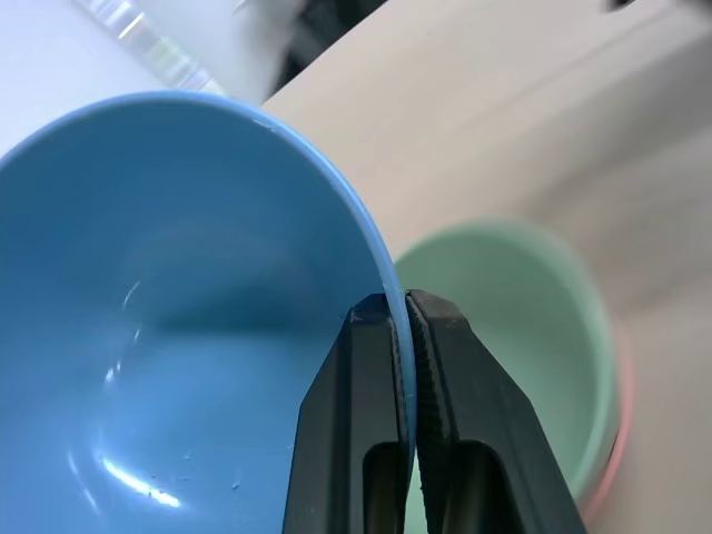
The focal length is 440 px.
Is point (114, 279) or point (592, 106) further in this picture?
point (592, 106)

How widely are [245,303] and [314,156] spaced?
6.2 centimetres

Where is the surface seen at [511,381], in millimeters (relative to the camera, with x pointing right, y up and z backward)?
(24, -17, -67)

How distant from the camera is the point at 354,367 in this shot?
2.65 inches

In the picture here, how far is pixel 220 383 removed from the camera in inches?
5.06

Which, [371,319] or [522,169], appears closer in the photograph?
[371,319]

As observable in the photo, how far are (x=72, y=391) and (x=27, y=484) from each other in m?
0.028

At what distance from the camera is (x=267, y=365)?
0.126m

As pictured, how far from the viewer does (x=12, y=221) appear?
11.4cm

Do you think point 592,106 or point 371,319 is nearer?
point 371,319

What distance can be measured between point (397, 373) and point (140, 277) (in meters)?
0.098

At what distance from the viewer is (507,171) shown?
29.1 centimetres

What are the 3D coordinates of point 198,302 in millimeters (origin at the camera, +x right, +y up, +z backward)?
(-47, -10, -132)

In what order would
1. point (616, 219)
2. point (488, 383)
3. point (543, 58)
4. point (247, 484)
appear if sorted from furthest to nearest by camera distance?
point (543, 58)
point (616, 219)
point (247, 484)
point (488, 383)

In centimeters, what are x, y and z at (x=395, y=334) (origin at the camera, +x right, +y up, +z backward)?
(0.7, -1.1, -7.5)

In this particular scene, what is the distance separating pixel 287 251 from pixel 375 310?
0.047 metres

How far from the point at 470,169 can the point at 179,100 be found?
0.256 meters

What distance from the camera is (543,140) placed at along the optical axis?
28.7 cm

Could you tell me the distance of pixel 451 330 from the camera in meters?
0.074

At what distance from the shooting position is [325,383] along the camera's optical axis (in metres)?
0.066

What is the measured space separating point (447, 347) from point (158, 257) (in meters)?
0.097

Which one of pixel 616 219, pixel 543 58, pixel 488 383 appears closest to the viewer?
pixel 488 383

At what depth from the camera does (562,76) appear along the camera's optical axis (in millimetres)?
306
